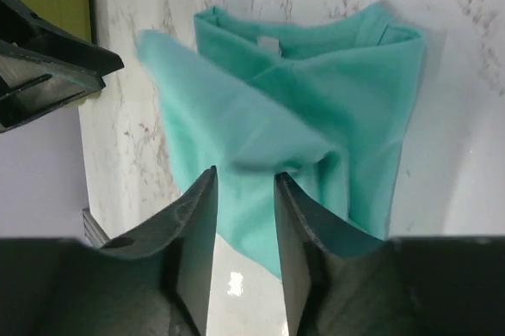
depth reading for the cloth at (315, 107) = 0.225 metres
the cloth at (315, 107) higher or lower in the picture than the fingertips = higher
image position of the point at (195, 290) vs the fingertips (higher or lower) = lower
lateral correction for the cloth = right
